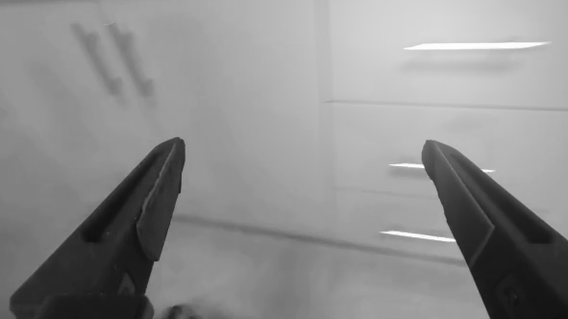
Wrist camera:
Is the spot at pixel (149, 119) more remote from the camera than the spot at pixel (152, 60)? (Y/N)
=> Y
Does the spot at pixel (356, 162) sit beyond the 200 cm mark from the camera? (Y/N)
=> N
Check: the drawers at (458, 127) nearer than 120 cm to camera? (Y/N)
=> Y
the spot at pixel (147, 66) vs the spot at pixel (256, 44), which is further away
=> spot at pixel (147, 66)
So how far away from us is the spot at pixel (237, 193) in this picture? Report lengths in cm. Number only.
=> 84.9
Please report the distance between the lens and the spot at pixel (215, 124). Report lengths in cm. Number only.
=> 67.9
